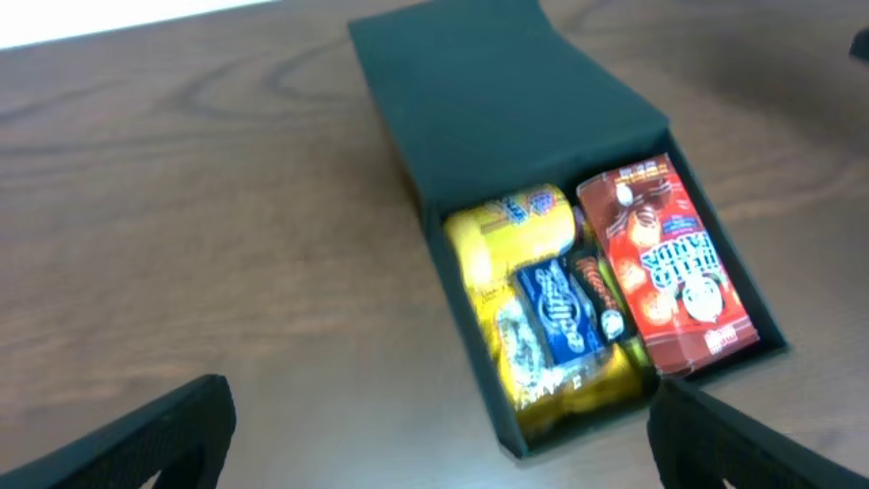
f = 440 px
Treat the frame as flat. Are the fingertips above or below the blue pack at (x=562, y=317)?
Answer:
The fingertips appear below the blue pack at (x=562, y=317) in the frame.
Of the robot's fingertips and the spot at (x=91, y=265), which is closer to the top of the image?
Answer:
The spot at (x=91, y=265) is closer to the top edge than the robot's fingertips.
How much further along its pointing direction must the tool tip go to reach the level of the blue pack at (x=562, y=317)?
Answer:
About 18.8 cm.
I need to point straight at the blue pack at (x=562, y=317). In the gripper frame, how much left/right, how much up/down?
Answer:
The gripper should go 8.9 cm to the right and 11.1 cm down.
